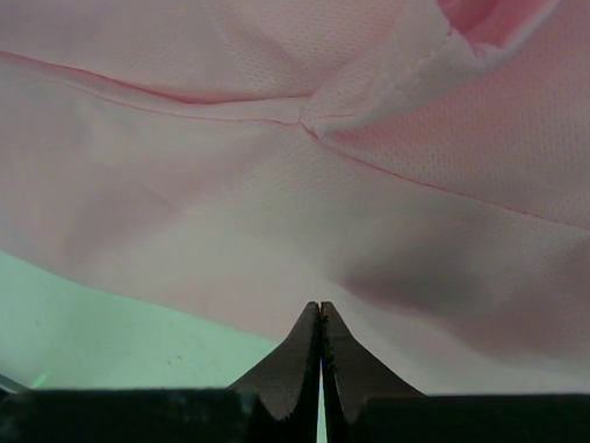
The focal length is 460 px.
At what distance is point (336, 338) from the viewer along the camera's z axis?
0.344 feet

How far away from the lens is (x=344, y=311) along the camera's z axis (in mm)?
173

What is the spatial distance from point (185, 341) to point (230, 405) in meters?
0.23

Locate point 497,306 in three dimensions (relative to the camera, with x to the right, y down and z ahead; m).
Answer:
(0.066, 0.027, 0.142)

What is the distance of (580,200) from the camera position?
4.43 inches

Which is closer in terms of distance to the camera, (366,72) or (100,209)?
(366,72)

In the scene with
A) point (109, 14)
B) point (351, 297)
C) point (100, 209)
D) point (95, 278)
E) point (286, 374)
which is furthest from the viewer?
point (95, 278)

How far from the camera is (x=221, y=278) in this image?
0.19 m

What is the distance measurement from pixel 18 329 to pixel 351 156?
350mm

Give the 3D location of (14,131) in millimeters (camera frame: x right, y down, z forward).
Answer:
(-120, -38, 205)

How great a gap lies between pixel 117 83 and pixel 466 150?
0.12m

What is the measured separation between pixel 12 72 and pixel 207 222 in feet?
0.31

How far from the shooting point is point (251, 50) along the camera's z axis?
0.427ft

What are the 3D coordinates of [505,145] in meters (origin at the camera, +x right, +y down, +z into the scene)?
(0.052, -0.019, 0.109)

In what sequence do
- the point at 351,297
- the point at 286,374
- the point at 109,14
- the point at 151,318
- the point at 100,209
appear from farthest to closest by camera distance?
the point at 151,318 > the point at 100,209 > the point at 351,297 > the point at 109,14 > the point at 286,374

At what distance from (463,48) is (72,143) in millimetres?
159

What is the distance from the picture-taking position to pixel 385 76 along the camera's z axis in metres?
0.10

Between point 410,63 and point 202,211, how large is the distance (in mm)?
96

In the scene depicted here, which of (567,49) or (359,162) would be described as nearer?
(567,49)

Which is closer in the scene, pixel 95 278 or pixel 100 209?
pixel 100 209

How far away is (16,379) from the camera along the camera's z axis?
45.8cm

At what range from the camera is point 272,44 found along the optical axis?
0.13m

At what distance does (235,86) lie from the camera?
0.14 m
